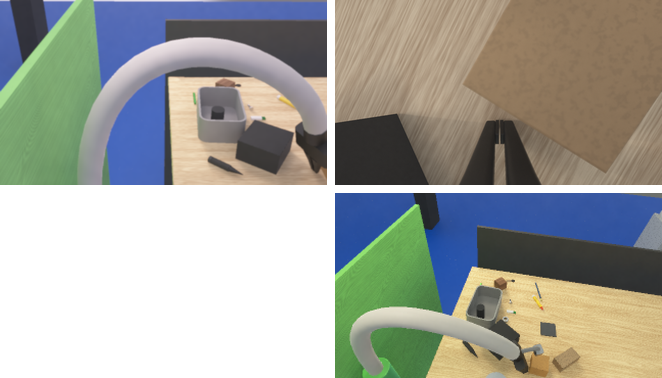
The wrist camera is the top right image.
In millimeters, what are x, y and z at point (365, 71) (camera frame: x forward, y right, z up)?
(128, -119, 18)

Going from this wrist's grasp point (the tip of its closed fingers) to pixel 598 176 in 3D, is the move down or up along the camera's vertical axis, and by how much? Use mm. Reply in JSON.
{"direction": "down", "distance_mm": 33}

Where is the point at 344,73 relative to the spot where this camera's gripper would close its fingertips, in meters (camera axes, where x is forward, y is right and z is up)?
(0.026, -0.142, 0.041)

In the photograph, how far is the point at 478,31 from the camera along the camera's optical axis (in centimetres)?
11.2

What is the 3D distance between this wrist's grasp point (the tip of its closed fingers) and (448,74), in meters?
0.057

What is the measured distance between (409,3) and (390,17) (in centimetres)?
2.2

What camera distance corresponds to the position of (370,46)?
0.127 metres

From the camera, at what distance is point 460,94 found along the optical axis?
113 millimetres

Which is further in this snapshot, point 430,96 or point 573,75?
point 430,96

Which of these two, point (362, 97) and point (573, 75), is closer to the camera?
point (573, 75)

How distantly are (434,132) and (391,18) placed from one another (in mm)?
105

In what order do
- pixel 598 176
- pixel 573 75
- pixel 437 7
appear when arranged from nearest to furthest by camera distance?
pixel 573 75 < pixel 598 176 < pixel 437 7

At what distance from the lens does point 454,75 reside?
0.114 m

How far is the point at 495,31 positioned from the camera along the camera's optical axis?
5.3cm

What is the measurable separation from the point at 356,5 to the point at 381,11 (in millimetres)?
28

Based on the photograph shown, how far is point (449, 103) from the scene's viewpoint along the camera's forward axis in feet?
0.376

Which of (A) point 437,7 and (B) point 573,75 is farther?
(A) point 437,7

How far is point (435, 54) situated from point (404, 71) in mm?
31

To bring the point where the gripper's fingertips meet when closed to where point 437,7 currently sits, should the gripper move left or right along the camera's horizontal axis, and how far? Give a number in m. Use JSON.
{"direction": "left", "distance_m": 0.051}

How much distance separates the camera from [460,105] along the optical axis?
11.3cm

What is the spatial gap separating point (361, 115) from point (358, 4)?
0.330 ft

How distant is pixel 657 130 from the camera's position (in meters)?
0.092

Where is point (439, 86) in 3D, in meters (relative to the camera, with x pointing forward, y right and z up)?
(0.116, -0.048, 0.005)

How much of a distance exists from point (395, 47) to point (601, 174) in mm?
187

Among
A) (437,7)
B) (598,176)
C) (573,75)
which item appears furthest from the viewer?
(437,7)

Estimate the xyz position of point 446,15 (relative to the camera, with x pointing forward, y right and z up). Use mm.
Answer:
(116, -43, 63)

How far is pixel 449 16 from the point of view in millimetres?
116
